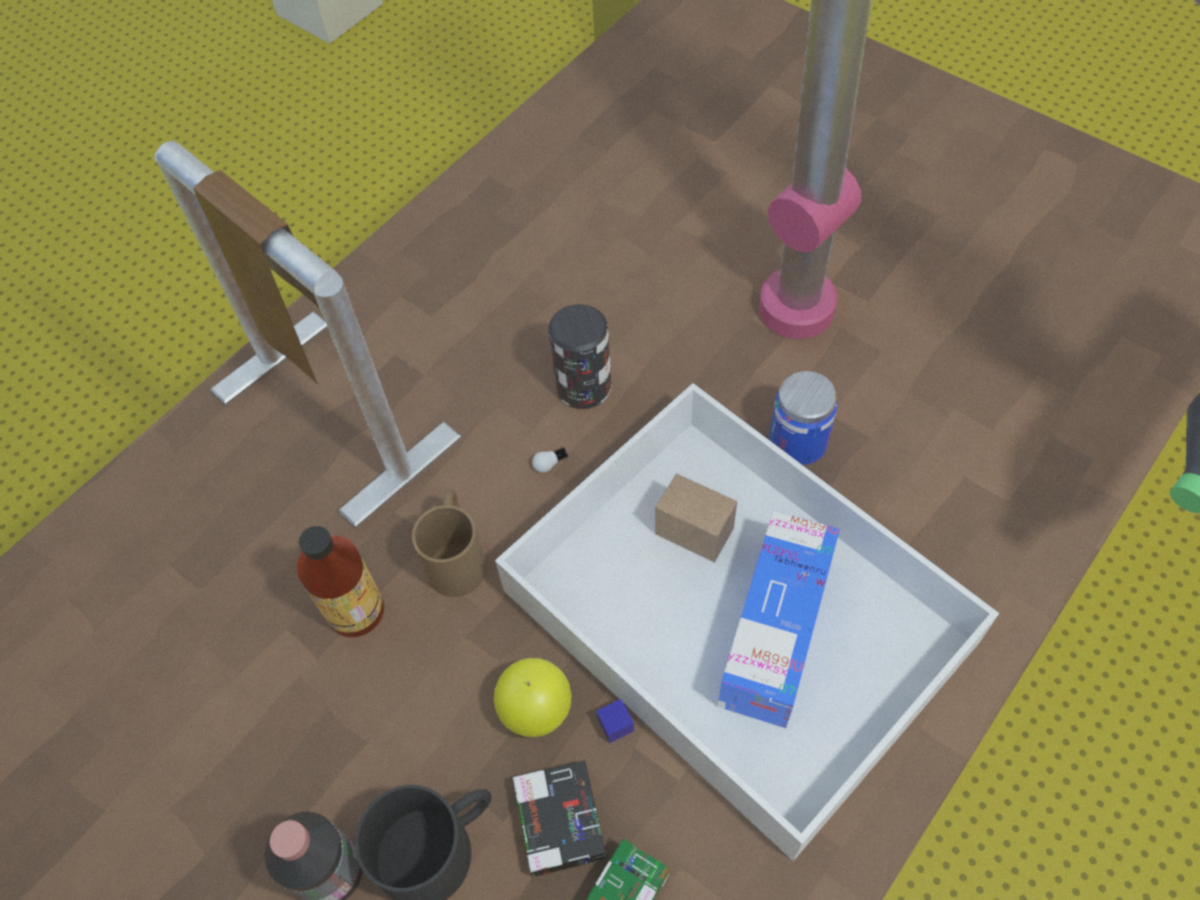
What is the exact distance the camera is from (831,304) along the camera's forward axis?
4.372 feet

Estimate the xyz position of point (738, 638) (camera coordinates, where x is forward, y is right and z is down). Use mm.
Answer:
(1076, 135, 183)

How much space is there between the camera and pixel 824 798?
1062mm

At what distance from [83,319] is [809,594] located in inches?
68.13

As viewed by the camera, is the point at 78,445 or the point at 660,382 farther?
the point at 78,445

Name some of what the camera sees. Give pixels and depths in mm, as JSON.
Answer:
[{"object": "box", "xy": [778, 619], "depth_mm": 1084}, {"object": "jar", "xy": [804, 416], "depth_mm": 1174}]

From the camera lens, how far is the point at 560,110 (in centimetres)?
157.9

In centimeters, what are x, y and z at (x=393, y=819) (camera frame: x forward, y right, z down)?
(105.8, -19.8, 35.3)

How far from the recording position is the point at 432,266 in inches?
56.58

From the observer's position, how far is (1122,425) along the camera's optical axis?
1268mm

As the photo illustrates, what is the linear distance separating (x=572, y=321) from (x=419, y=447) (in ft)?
0.763

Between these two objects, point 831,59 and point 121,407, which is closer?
point 831,59

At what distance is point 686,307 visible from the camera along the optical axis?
138.4 centimetres

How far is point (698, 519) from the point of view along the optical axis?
1.153 m

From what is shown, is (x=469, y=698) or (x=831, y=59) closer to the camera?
(x=831, y=59)

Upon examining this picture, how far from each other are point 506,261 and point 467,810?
69.6 cm

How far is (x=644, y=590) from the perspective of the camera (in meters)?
1.183

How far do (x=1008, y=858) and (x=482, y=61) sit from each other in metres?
1.986
